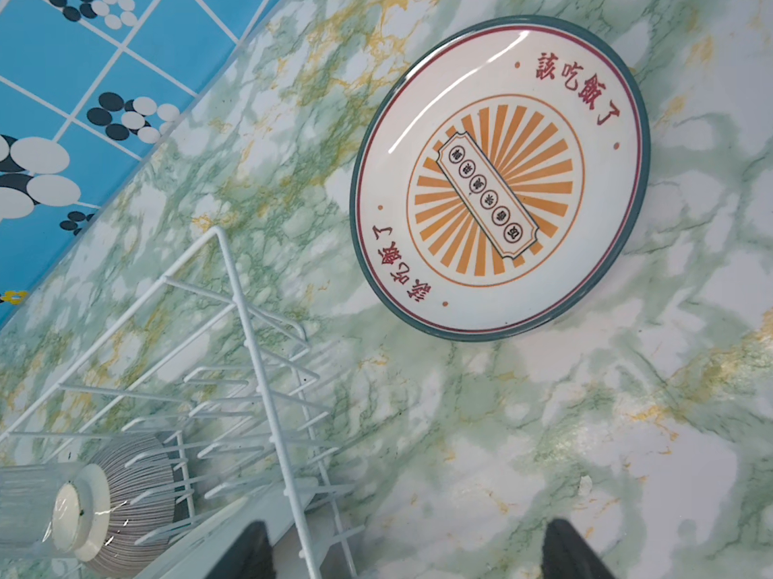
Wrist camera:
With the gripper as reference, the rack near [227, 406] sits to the left.
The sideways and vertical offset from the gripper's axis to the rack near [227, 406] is 15.8 cm left and 18.9 cm down.
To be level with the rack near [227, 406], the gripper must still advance 26.1 cm.
